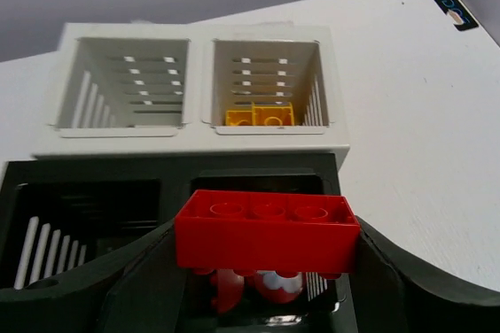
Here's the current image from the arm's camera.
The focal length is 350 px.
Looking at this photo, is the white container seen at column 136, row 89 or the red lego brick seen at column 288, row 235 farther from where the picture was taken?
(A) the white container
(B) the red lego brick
A
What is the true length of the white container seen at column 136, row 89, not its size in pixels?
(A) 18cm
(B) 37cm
A
